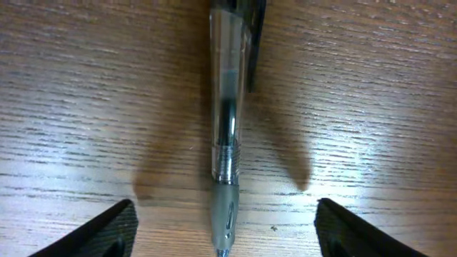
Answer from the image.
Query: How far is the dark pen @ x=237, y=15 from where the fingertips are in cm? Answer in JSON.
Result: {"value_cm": 7.2}
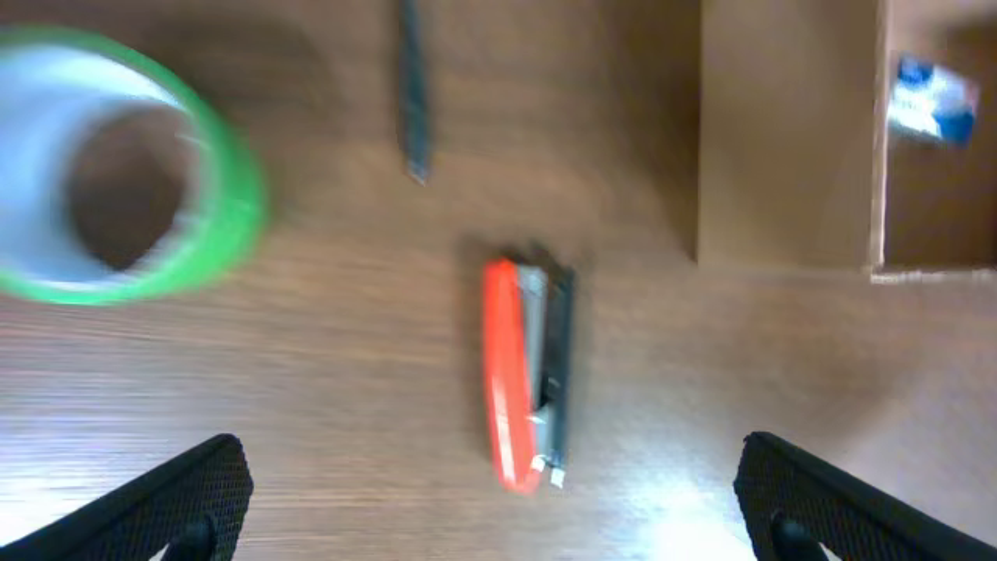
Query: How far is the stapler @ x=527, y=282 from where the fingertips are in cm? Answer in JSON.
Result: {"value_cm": 14.1}
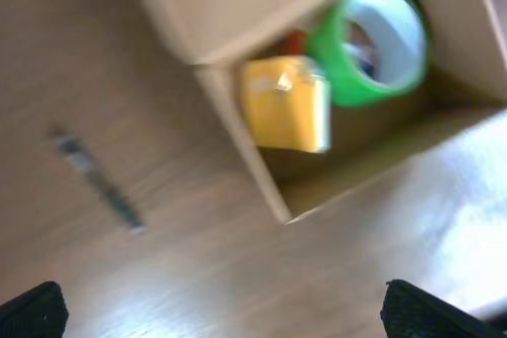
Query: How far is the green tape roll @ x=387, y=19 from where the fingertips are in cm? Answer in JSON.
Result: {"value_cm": 29.6}
